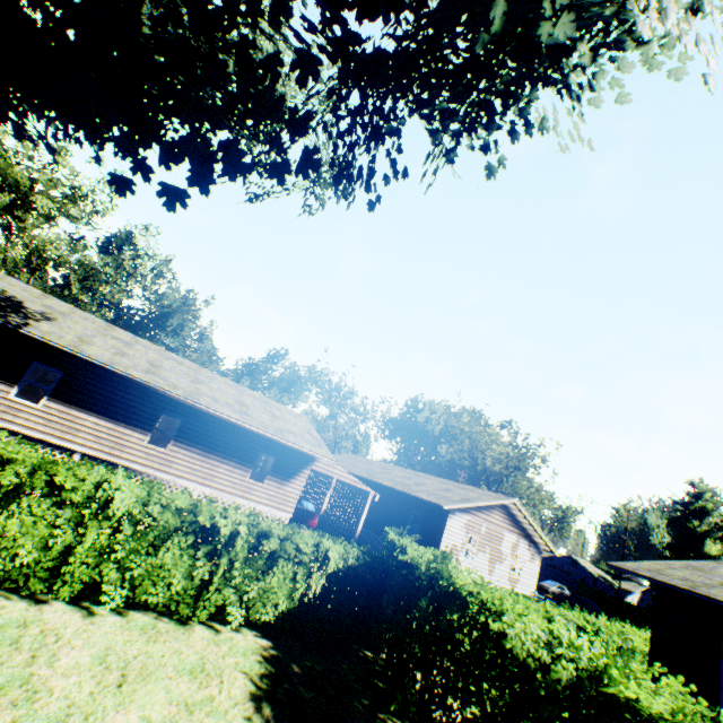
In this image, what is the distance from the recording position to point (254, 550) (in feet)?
30.1

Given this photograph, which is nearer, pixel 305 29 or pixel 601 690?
pixel 601 690

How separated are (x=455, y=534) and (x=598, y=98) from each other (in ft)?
70.8

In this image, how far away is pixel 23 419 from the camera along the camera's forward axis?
1403 centimetres

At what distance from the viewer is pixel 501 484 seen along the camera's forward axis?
7000 centimetres

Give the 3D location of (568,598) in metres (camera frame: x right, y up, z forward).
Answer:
(22.10, -25.23, 38.53)

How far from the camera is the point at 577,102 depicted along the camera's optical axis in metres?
7.51

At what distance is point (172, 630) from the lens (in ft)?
23.1

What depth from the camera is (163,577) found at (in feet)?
23.7

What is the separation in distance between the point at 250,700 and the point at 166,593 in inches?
98.1

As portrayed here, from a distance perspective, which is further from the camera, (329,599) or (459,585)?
(329,599)

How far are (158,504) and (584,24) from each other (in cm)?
1072

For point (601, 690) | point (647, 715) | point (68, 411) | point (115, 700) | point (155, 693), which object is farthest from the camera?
point (68, 411)

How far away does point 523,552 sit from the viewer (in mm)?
25266

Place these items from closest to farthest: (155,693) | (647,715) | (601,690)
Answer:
(647,715), (601,690), (155,693)

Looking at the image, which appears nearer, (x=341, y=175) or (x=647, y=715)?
(x=647, y=715)

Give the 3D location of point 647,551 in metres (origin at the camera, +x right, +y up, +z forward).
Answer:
(56.00, -37.22, 70.69)

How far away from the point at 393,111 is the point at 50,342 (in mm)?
14869

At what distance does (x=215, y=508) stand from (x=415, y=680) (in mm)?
5412

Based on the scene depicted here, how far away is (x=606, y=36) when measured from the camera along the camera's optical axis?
7539 millimetres

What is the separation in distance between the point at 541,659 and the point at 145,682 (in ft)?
19.0

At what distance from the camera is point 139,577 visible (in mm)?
6934

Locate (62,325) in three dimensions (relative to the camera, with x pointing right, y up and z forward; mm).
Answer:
(-12973, 1545, 15695)
